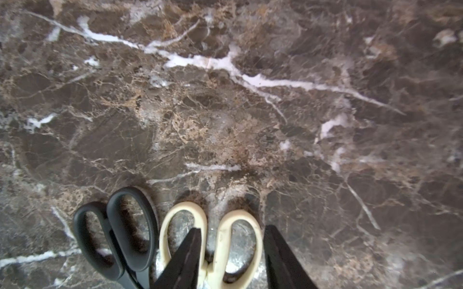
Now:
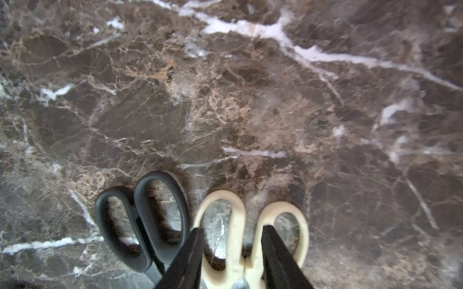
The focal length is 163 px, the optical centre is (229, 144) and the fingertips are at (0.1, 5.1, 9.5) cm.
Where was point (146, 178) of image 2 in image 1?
[118, 194]
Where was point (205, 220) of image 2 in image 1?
[172, 229]
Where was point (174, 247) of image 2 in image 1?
[143, 256]
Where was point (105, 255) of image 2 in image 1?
[84, 266]
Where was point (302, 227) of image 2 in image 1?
[256, 233]
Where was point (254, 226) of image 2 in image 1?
[216, 233]
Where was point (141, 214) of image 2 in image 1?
[114, 226]
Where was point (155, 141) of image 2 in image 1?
[127, 160]
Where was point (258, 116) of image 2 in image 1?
[215, 135]
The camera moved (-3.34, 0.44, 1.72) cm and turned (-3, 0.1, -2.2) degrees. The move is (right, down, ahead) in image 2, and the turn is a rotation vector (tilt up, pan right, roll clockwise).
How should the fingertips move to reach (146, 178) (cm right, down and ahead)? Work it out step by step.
Same point in image 1: (118, 194)
Lens distortion: small
Corrected for the turn = (118, 194) rotated by (3, -0.1, 2.2) degrees = (117, 181)
Disparity in x = 117 − 146 = -29 px
Pixels from centre = 117 − 229 = -112 px
Depth = (focal length × move right − pixels from centre × move ahead) / disparity = (163 × (-3.34) − (-112) × 1.72) / (-29) = (-544.42 − (-192.64)) / (-29) = -351.78 / (-29) = 12.1 cm
Right of the camera = (x − centre x) × depth / focal length = (146 − 229) × 12.1 / 163 = -6.2 cm
Down from the camera = (y − centre y) × depth / focal length = (178 − 144) × 12.1 / 163 = 2.5 cm
Offset = (right, down, depth) − fingertips = (-6.2, 2.5, 12.1) − (0.1, 5.1, 9.5) = (-6.3, -2.6, 2.6) cm
Between the fingers? no
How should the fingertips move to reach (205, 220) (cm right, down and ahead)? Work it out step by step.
Same point in image 1: (172, 229)
Lens distortion: small
Corrected for the turn = (172, 229) rotated by (3, -0.1, 2.2) degrees = (170, 216)
Disparity in x = 170 − 205 = -35 px
Pixels from centre = 170 − 229 = -59 px
Depth = (focal length × move right − pixels from centre × move ahead) / disparity = (163 × (-3.34) − (-59) × 1.72) / (-35) = (-544.42 − (-101.48)) / (-35) = -442.94 / (-35) = 12.7 cm
Right of the camera ≈ -1.9 cm
Down from the camera ≈ 5.5 cm
Offset = (right, down, depth) − fingertips = (-1.9, 5.5, 12.7) − (0.1, 5.1, 9.5) = (-2.0, 0.4, 3.2) cm
Between the fingers? no
